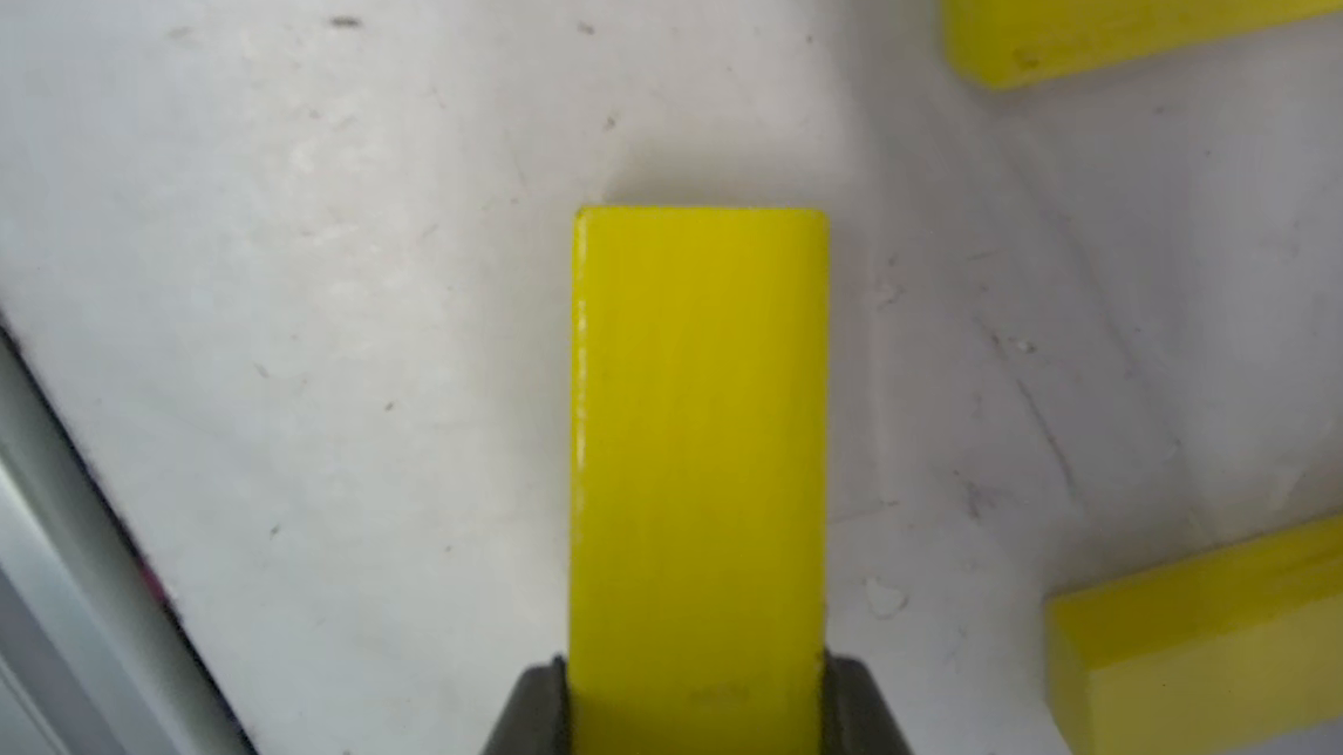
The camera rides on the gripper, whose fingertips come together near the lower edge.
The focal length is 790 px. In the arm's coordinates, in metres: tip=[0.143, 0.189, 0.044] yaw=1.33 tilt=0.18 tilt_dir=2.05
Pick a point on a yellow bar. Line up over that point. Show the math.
Yellow bar: at (696, 526)
Going straight down, the gripper lands at: (693, 715)
Offset right in the image ≈ 0.001 m
Offset up in the image ≈ 0.027 m
Image right, in the arm's axes = (cos(yaw), sin(yaw)) = (cos(1.33), sin(1.33)) = (0.238, 0.971)
Image up, in the arm's axes = (-sin(yaw), cos(yaw)) = (-0.971, 0.238)
Move = offset right × image right + offset up × image up = 0.001 × (0.238, 0.971) + 0.027 × (-0.971, 0.238) = (-0.026, 0.007) m
Target = tip + move = (0.143, 0.189) + (-0.026, 0.007) = (0.117, 0.196) m
Distance to move = √((-0.026)² + 0.007²) = 0.027 m
Lined up already (within 0.02 m)? 0.027 ≥ 0.02, so no
